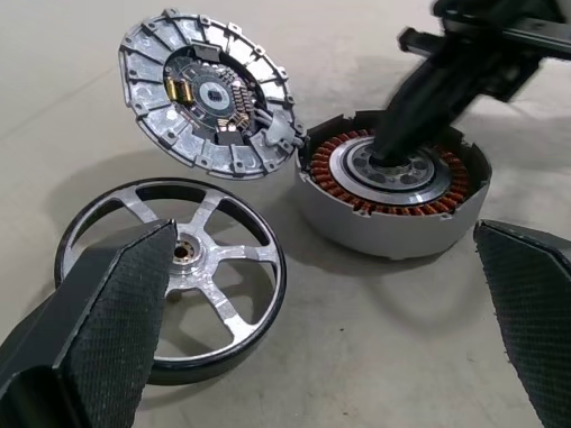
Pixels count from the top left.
est. distance the spoked rotor at [197, 274] to the surface at [216, 66]: 9.0 cm.
the lid at [209, 93] to the spoked rotor at [197, 274] depth separation: 3.8 cm.
the motor housing at [393, 187]–the lid at [209, 93] distance: 8.1 cm.
point-to-point distance the surface at [329, 179]–the surface at [549, 404]: 11.6 cm.
